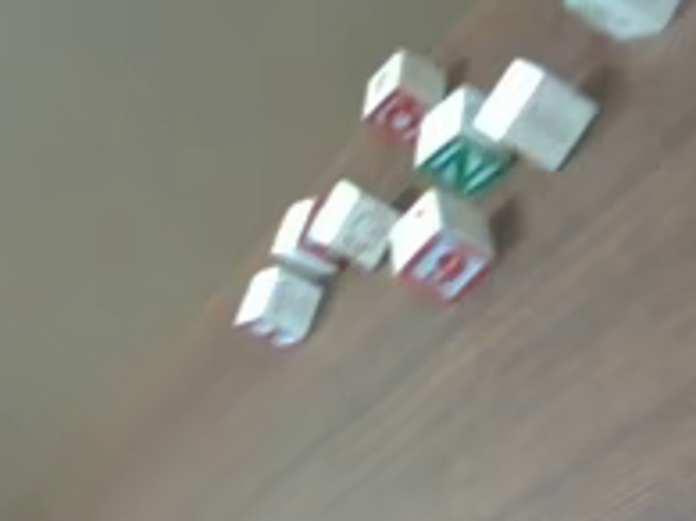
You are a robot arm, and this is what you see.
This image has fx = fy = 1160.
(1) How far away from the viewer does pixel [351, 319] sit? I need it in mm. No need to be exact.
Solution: 573 mm, roughly.
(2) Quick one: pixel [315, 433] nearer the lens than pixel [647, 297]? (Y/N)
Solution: N
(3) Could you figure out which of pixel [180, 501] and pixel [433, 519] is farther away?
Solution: Pixel [180, 501] lies farther out.
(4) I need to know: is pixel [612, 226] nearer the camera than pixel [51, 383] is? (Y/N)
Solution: Y
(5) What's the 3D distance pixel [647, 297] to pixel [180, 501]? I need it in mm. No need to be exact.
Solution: Estimated: 349 mm.
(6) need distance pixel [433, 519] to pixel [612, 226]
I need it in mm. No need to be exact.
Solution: I'd say 122 mm.
